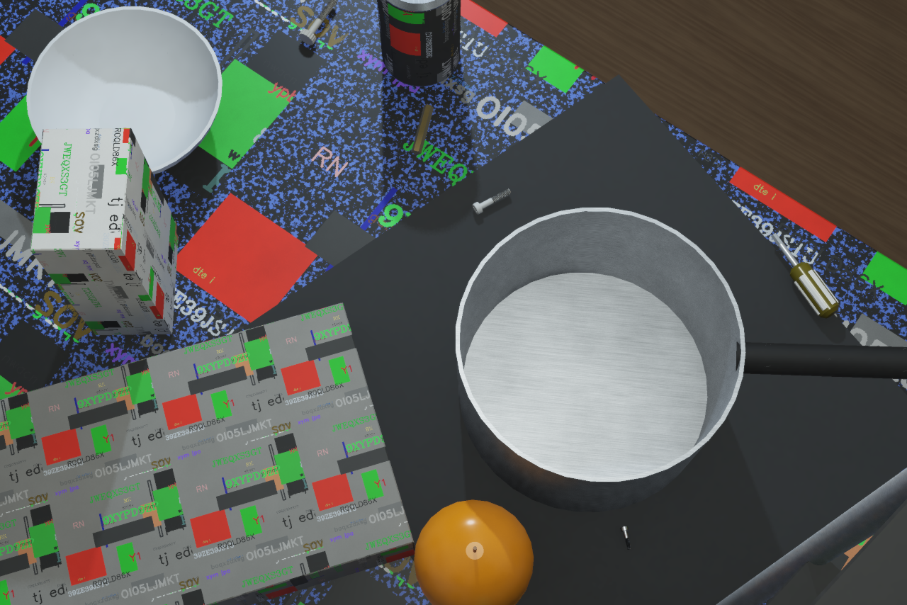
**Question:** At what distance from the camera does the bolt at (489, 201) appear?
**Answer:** Around 106.9 centimeters.

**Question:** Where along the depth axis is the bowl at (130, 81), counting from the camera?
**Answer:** Around 111.2 centimeters.

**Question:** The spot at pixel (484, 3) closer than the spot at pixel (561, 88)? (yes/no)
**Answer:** no

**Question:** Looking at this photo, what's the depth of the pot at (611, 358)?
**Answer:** The pot at (611, 358) sits about 102.7 centimeters away.

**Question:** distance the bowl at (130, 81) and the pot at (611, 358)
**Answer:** About 46.3 centimeters.

